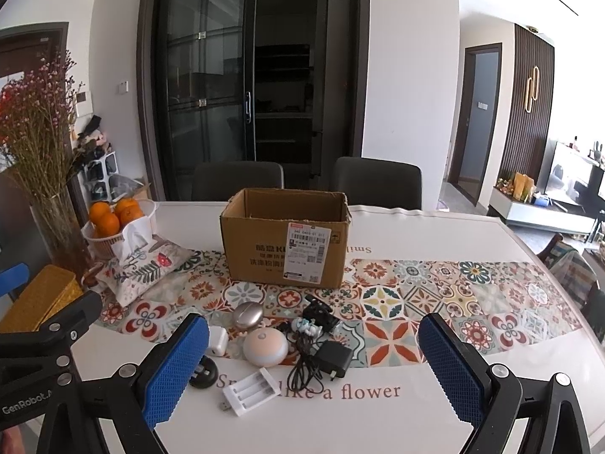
> Which side of the white charger at (216, 333), right or left in the image, would need padding to protect it from a sideways knock against the patterned table runner at (498, 306)?
Right.
> Pushing the patterned table runner at (498, 306) in a straight line until it touches the white charger at (216, 333): which way does the patterned table runner at (498, 306) travel in the camera's view, left or right?
Left.
